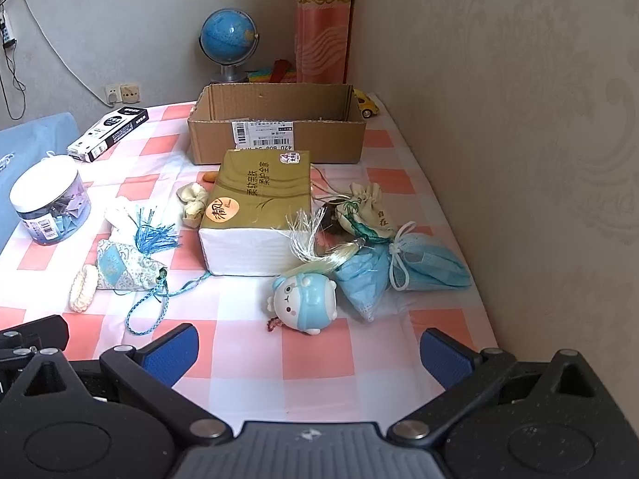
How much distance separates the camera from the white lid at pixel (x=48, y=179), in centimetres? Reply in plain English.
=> The white lid at pixel (x=48, y=179) appears at a camera distance of 32 cm.
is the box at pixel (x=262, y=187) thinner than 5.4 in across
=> Yes.
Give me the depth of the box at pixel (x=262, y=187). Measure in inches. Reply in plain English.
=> Measured from the camera, the box at pixel (x=262, y=187) is 12 in away.
